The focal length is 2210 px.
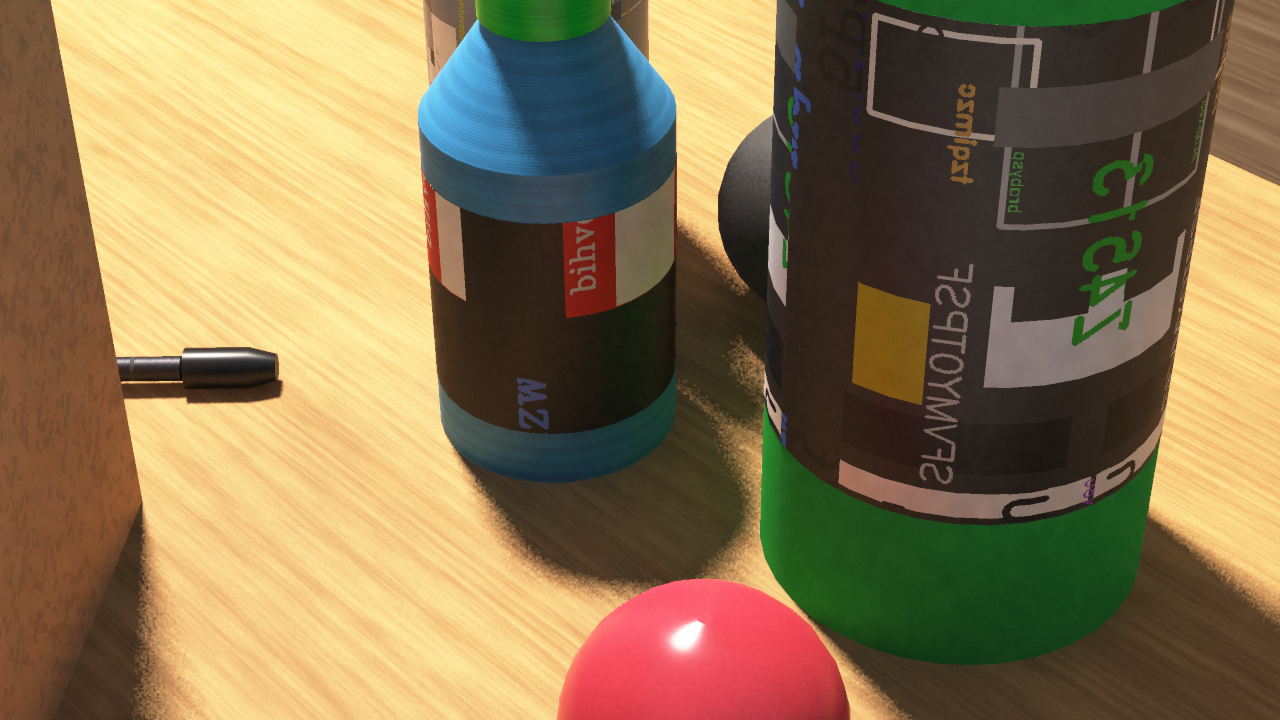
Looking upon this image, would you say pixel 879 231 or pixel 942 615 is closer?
pixel 879 231

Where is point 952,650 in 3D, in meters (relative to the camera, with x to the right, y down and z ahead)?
(0.068, 0.063, 0.477)

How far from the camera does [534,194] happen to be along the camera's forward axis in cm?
48.2

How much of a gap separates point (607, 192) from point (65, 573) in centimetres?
14.3

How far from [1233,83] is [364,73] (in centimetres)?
30.6

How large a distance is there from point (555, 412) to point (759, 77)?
8.19 inches

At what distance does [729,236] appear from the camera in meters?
0.566

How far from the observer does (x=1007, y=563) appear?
46.2cm

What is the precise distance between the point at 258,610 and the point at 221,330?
0.111m

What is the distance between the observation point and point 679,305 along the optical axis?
0.590 meters

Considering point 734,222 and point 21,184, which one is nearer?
point 21,184

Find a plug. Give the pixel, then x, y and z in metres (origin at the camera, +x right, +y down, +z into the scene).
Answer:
(205, 368), at (-0.109, 0.002, 0.555)

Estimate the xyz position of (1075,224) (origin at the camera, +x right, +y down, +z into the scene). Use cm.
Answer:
(8.2, -2.5, 41.3)

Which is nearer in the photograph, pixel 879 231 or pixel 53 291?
pixel 879 231

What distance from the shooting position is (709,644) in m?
0.404

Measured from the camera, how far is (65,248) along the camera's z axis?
464 millimetres

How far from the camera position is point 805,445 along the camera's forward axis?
468 mm

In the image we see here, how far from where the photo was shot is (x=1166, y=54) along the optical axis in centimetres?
39.9
